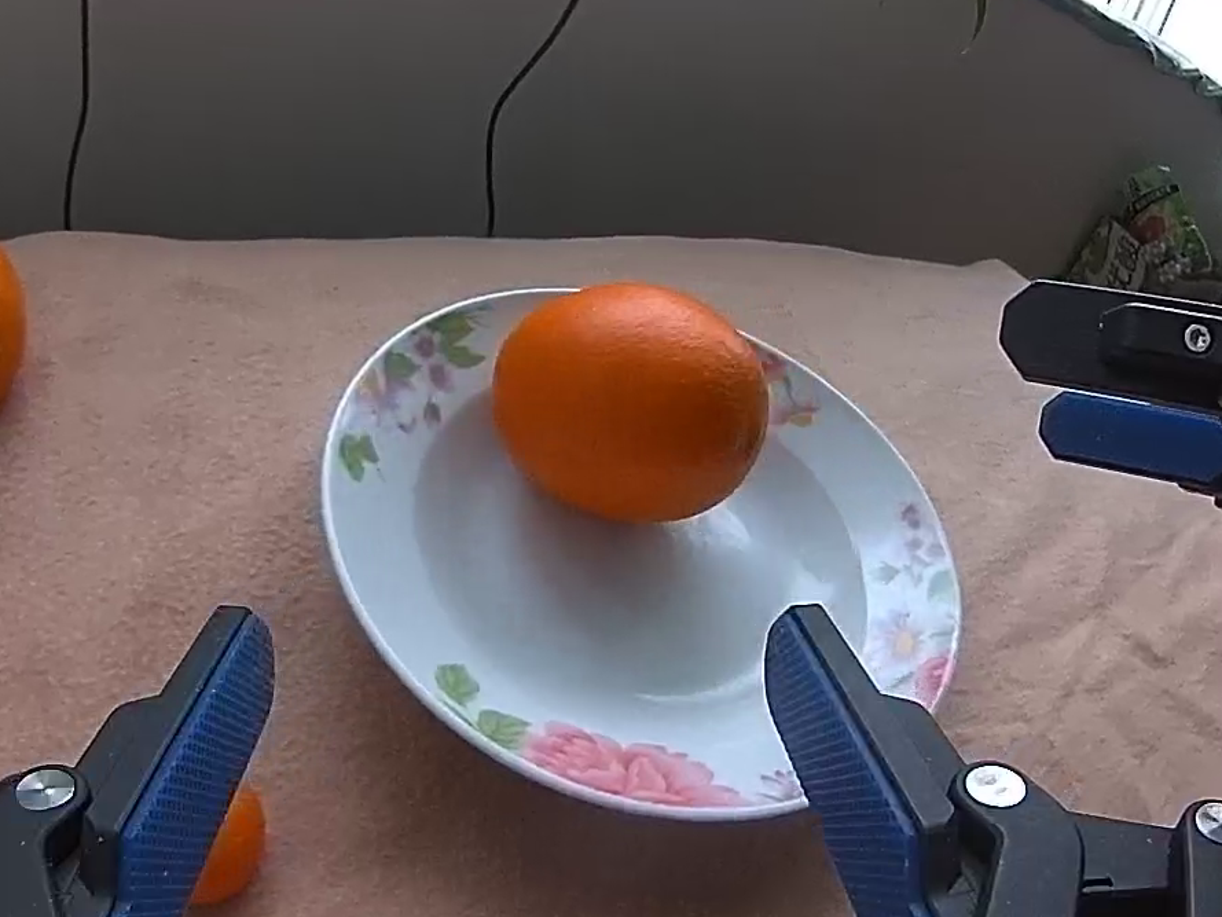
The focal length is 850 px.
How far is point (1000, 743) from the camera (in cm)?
21.1
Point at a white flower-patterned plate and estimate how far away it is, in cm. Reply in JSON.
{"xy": [601, 657], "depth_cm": 20.5}
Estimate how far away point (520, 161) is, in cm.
48.5
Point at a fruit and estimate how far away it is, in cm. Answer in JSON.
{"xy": [631, 403], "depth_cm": 19.8}
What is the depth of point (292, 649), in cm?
19.5
